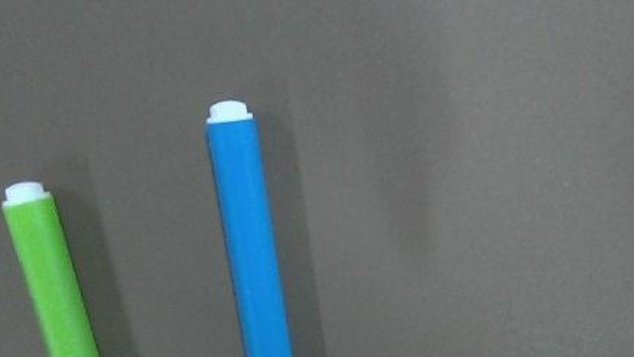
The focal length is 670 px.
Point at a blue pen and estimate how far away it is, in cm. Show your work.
Position in the image: (236, 164)
Edge pixels: (235, 294), (281, 286)
Span in pixels = √((281 - 235)² + (294 - 286)²) = 47 px
Real span ≈ 1.5 cm
Distance from the camera = focal length × real span / span in pixels = 670 × 1.5 / 47 = 21.4 cm
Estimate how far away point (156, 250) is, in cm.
23.4
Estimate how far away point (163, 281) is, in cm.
23.5
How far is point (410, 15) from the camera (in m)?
0.223
